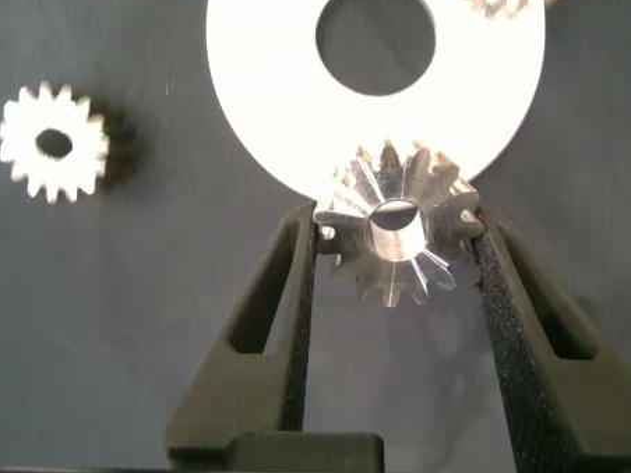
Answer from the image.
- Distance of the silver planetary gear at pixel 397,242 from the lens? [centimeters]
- 11.6cm
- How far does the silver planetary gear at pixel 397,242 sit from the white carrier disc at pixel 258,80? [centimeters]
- 10.9cm
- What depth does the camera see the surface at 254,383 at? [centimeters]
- 7.3cm
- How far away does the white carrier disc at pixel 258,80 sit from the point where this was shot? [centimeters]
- 19.0cm
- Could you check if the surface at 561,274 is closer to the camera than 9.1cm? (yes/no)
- no
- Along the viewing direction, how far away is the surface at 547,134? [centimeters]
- 19.1cm
